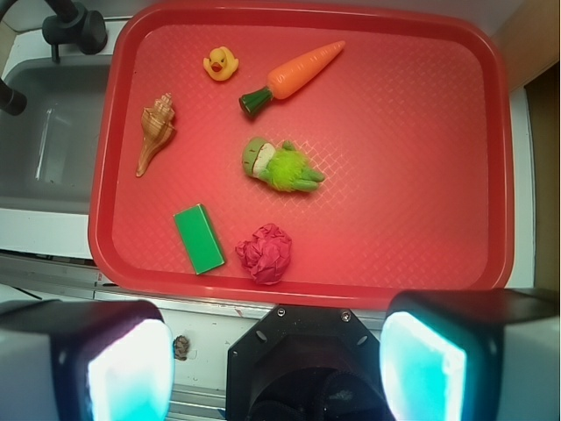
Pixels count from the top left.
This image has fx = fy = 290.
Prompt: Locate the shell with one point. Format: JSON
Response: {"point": [155, 133]}

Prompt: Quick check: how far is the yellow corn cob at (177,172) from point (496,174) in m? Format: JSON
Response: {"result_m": null}

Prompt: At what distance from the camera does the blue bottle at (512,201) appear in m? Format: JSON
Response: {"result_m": null}

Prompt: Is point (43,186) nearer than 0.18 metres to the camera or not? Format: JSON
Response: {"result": false}

